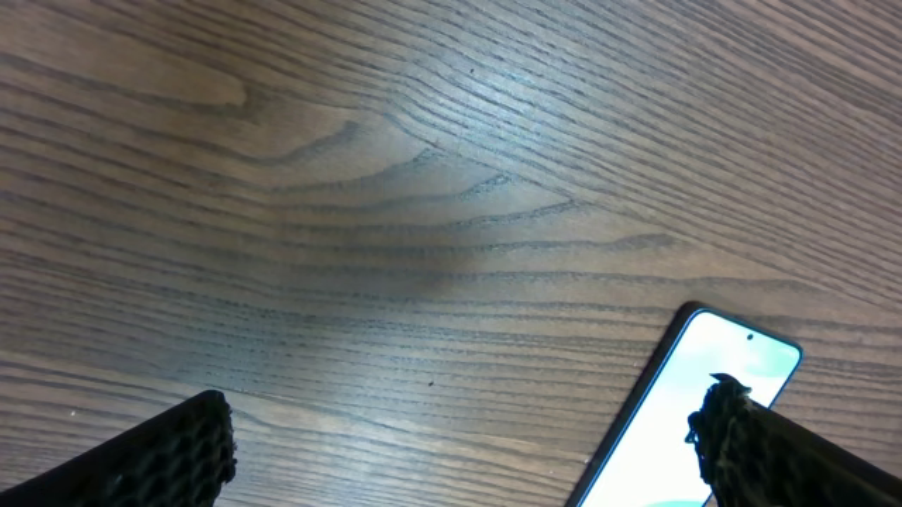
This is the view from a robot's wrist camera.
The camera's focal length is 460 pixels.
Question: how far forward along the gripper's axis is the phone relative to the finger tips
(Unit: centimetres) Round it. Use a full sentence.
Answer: For the fingertips to be even with the phone, the arm must advance 9 centimeters.

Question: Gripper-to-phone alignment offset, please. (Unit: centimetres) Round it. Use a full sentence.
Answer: Lining the jaws up with the phone requires a translation of 10 centimeters to the right and 14 centimeters down.

